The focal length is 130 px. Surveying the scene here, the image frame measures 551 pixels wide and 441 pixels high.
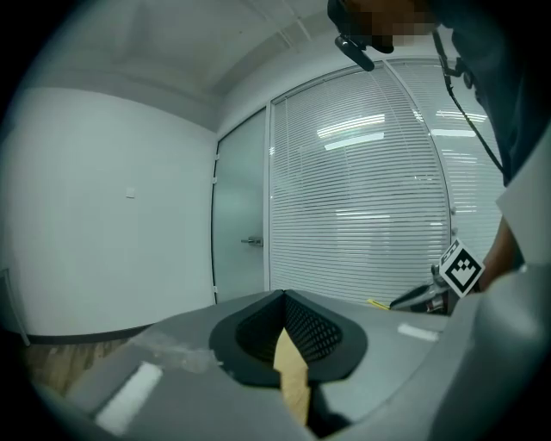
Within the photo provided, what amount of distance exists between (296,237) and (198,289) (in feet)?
4.462

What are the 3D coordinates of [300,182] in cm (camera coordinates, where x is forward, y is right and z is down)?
(82.1, 14.1, -26.5)

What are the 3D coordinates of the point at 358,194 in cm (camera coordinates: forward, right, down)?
(62.5, 42.9, -15.3)

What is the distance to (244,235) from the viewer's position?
1112 mm

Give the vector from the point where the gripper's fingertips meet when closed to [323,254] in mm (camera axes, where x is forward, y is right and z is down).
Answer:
(607, 251, 131)

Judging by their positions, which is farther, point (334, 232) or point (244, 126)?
point (244, 126)

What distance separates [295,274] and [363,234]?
473 mm

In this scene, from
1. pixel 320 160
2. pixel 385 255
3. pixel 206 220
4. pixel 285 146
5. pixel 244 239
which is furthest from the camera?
pixel 206 220

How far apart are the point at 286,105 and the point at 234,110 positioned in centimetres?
86.8

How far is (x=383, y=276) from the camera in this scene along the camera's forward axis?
52.7 cm

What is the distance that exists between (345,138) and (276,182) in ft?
1.778

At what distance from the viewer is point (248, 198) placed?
109.4cm

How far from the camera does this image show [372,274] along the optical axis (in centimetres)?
56.0

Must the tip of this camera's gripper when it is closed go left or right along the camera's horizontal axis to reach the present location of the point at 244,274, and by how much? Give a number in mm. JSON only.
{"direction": "left", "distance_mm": 317}

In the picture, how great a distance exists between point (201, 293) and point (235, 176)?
1.410 metres

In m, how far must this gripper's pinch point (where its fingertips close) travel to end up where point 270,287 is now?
0.902

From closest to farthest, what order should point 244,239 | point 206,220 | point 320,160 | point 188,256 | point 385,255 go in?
point 385,255, point 320,160, point 244,239, point 188,256, point 206,220

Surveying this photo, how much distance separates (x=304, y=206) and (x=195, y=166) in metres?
1.388

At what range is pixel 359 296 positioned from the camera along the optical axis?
0.581 m

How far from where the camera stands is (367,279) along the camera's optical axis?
572 millimetres

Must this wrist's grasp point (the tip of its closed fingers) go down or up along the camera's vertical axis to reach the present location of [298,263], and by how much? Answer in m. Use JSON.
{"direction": "down", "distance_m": 0.204}

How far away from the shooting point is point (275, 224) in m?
0.906

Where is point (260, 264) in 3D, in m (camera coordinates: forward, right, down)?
(0.987, -0.142, 0.332)

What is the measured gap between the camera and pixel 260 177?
3.340 feet

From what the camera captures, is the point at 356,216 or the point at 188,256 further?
the point at 188,256

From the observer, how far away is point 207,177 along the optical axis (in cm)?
144.5

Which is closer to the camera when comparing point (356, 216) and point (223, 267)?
point (356, 216)
